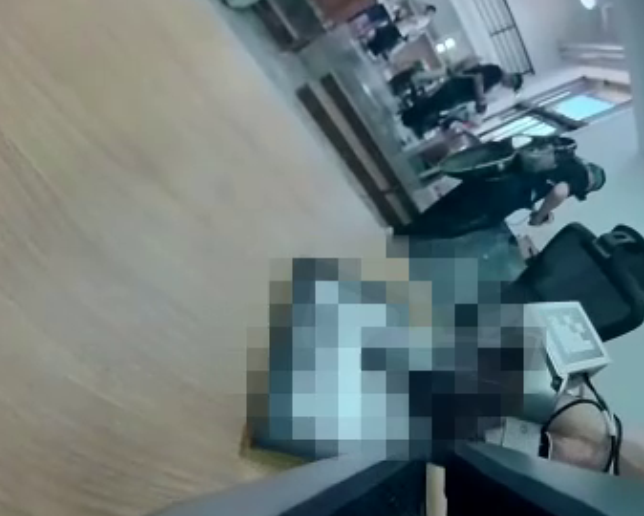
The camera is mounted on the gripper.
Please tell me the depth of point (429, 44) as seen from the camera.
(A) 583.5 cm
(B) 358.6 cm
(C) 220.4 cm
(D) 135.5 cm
(A)
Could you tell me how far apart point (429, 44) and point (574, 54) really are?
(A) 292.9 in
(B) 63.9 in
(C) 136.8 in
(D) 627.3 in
(C)
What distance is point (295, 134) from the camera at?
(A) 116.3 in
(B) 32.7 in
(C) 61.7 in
(C)
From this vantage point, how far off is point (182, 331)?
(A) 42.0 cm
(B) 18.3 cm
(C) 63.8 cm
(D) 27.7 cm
(C)
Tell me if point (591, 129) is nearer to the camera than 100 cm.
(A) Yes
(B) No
(B)
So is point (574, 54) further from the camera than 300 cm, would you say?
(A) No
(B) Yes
(B)
